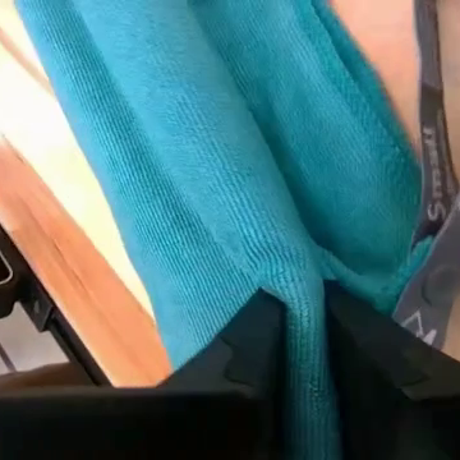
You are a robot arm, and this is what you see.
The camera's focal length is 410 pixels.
How much left-right adjustment before the fingers are lined up with the cloth located at (x=307, y=183) (mm)? Roughly is fine.
=> Right: 2 mm.
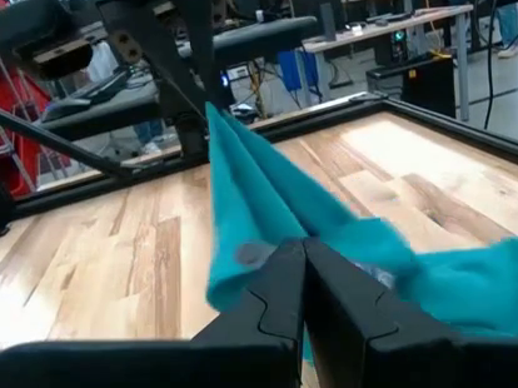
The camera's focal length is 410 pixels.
How much left-right adjustment before the fingers are lined up with the cloth located at (x=516, y=288)?
A: right: 156 mm
B: left: 156 mm
=> A: right: 156 mm
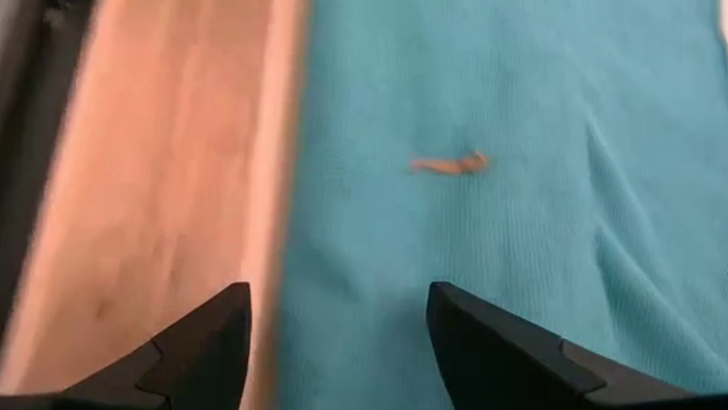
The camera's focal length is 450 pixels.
How much left-right adjustment before the fingers are lined up with the cloth located at (x=557, y=73)?
A: left: 86 mm
B: right: 86 mm
=> B: right: 86 mm
